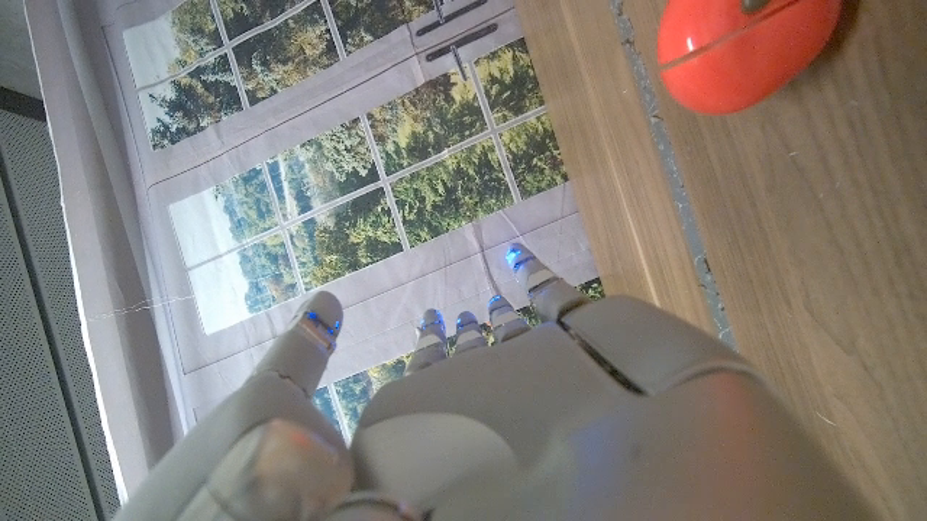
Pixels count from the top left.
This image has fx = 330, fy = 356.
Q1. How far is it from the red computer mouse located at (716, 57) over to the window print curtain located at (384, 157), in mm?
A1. 488 mm

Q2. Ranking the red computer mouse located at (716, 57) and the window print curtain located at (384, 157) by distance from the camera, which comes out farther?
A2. The window print curtain

